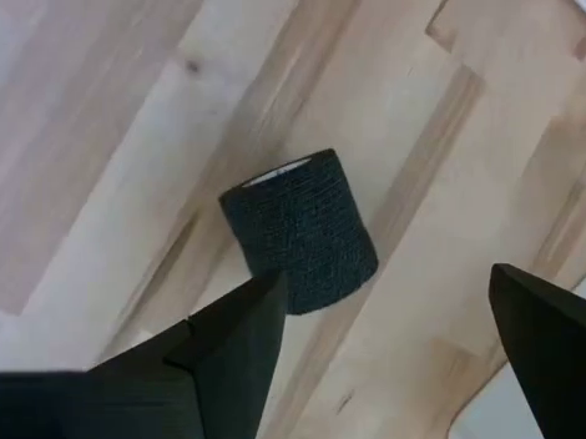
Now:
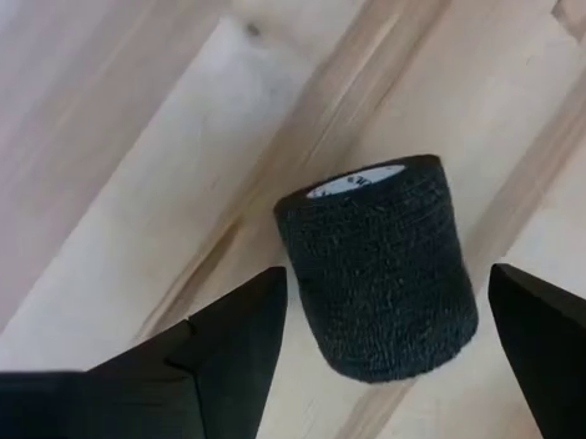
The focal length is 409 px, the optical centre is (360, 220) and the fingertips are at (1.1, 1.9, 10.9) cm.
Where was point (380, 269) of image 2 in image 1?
[292, 231]
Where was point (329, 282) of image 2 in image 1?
[260, 244]
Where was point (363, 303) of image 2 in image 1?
[284, 256]
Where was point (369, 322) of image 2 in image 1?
[290, 270]
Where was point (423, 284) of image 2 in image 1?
[325, 239]
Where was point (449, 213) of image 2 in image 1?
[344, 187]
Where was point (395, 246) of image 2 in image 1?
[301, 213]
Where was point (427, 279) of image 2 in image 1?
[327, 236]
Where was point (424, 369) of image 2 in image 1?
[334, 300]
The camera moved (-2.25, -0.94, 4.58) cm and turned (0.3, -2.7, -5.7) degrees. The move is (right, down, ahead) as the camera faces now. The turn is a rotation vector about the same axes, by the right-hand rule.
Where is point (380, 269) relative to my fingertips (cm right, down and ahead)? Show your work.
Match in image 1: (292, 231)
Lens distortion: small
With the camera's turn undone = (292, 231) rotated by (-0.3, 2.7, 5.7) degrees = (311, 227)
Disparity in x = 311 - 380 = -69 px
Pixels from centre = 311 - 360 = -49 px
Depth = (focal length * move right - pixels from centre * move ahead) / disparity = (409 * (-2.25) - (-49) * 4.58) / (-69) = (-920.25 - (-224.42)) / (-69) = -695.83 / (-69) = 10.1 cm
Right of the camera = (x - centre x) * depth / focal length = (380 - 360) * 10.1 / 409 = 0.5 cm
Down from the camera = (y - centre y) * depth / focal length = (269 - 220) * 10.1 / 409 = 1.2 cm
From the fingertips = (right, down, depth) - fingertips = (0.5, 1.2, 10.1) - (1.1, 1.9, 10.9) = (-0.6, -0.7, -0.8) cm
Between the fingers? yes
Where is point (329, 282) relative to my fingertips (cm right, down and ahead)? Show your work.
Match in image 1: (260, 244)
Lens distortion: small
With the camera's turn undone = (260, 244) rotated by (-0.3, 2.7, 5.7) degrees = (278, 237)
Disparity in x = 278 - 329 = -51 px
Pixels from centre = 278 - 360 = -82 px
Depth = (focal length * move right - pixels from centre * move ahead) / disparity = (409 * (-2.25) - (-82) * 4.58) / (-51) = (-920.25 - (-375.56)) / (-51) = -544.69 / (-51) = 10.7 cm
Right of the camera = (x - centre x) * depth / focal length = (329 - 360) * 10.7 / 409 = -0.8 cm
Down from the camera = (y - centre y) * depth / focal length = (282 - 220) * 10.7 / 409 = 1.6 cm
From the fingertips = (right, down, depth) - fingertips = (-0.8, 1.6, 10.7) - (1.1, 1.9, 10.9) = (-1.9, -0.3, -0.2) cm
Between the fingers? yes
